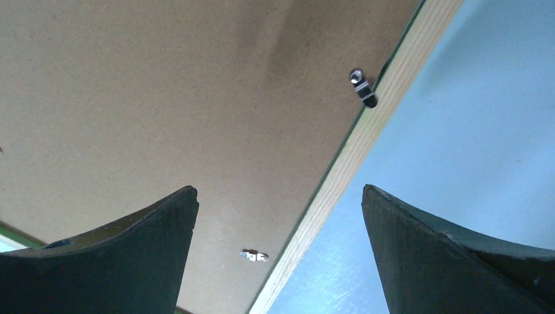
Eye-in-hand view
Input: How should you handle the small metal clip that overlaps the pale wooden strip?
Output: Nudge it gently and avoid forcing it, so that it doesn't bend or scratch the wood.
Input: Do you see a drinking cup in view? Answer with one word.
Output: No
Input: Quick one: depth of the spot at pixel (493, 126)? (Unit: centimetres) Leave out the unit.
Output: 16.4
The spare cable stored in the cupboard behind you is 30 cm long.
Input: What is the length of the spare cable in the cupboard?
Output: 30 cm
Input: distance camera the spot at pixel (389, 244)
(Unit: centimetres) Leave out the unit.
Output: 11.1
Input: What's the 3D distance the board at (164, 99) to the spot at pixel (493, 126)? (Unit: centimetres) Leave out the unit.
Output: 20.9
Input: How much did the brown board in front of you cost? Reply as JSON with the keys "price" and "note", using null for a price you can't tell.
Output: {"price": null, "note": "The photo can't show what the board cost."}
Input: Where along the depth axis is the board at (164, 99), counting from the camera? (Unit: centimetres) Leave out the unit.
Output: 19.4
